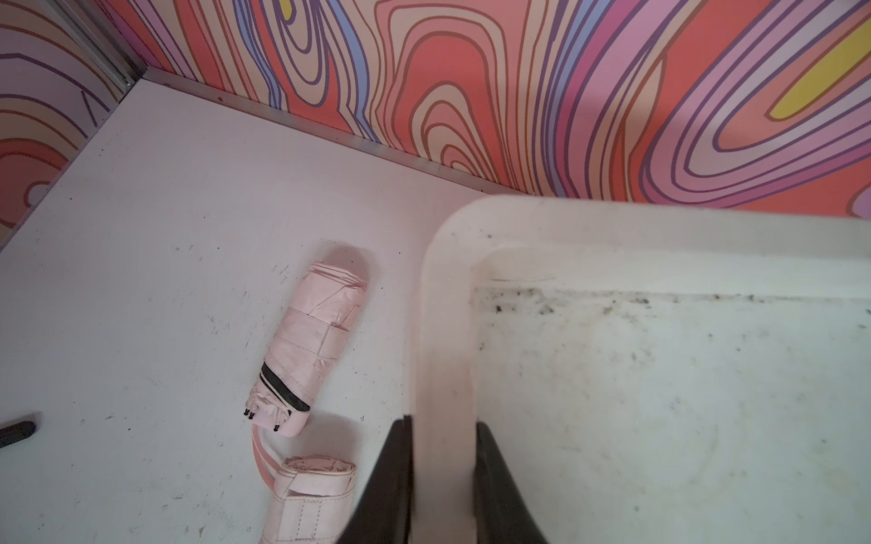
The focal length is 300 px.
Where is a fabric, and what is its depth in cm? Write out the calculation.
Location: (310, 338)
Endpoints: (275, 335), (335, 363)
Size in pixels = √((335 - 275)² + (363 - 335)²) = 66 px
True size ≈ 6.4 cm
Depth = focal length × true size / size in pixels = 300 × 6.4 / 66 = 29.1 cm
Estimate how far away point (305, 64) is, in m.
0.362
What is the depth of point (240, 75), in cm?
40.4
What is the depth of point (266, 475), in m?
0.289
